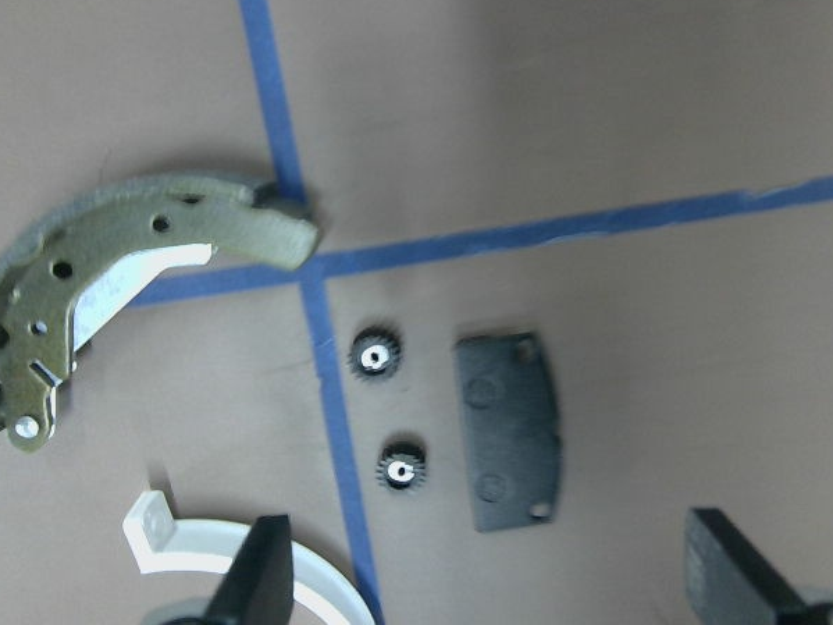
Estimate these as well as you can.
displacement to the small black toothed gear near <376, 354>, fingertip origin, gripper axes 39 millimeters to the left / 14 millimeters up / 141 millimeters forward
